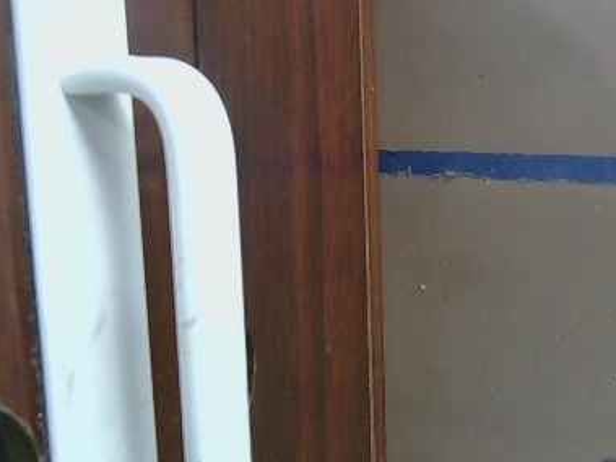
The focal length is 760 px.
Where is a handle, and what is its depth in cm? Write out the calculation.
Position in the image: (78, 75)
Endpoints: (35, 280), (240, 263)
Size in the image = √((240 − 35)² + (280 − 263)²) = 206 px
Real size ≈ 4.0 cm
Depth = focal length × real size ÷ size in the image = 760 × 4.0 ÷ 206 = 14.8 cm
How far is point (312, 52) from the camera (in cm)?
25.0
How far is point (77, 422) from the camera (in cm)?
15.0
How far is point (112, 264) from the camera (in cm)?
15.4
